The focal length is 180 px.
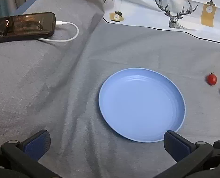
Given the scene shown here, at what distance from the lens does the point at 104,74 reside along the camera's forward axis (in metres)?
0.44

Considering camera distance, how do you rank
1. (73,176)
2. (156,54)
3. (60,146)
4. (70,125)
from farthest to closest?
(156,54) → (70,125) → (60,146) → (73,176)

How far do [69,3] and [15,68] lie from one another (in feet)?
0.79

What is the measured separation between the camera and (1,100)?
0.21 meters

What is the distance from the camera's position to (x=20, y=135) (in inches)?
8.65

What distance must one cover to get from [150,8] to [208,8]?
0.26m

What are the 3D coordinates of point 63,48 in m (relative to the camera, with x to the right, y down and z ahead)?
(-0.092, -0.079, 0.327)

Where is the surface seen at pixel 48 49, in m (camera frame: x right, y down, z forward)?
(-0.110, -0.071, 0.292)

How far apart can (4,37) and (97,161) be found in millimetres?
288

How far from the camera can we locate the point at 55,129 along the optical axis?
0.30 meters

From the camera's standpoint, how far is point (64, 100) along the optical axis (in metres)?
0.37

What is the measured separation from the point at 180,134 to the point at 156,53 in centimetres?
26.4

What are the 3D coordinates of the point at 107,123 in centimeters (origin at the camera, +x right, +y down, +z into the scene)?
(-0.6, 7.2, 35.4)

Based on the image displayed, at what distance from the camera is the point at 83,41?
16.43 inches

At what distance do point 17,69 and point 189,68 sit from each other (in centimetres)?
45.5

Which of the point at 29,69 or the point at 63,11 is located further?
the point at 63,11

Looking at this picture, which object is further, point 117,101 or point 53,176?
point 117,101

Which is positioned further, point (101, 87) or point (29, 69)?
point (101, 87)

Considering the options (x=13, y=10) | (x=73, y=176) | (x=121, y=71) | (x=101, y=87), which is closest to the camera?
(x=73, y=176)

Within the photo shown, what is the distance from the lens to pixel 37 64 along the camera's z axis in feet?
0.88

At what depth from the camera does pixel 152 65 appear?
1.584 feet

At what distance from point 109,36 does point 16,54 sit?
343mm

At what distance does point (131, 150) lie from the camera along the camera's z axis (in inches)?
12.86
